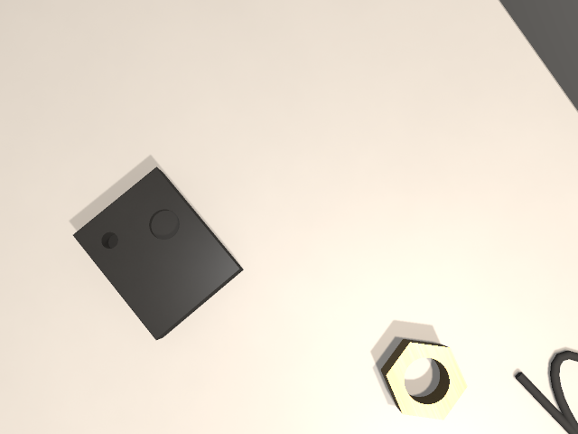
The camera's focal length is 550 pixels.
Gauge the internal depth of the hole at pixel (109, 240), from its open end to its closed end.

0.012 metres

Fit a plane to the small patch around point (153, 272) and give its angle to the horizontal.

0°

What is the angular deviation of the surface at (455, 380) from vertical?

90°

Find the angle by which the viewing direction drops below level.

83°

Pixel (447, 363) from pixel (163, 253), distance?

0.170 metres

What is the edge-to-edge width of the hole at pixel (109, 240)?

0.010 metres

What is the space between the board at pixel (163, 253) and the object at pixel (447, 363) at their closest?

0.099 metres

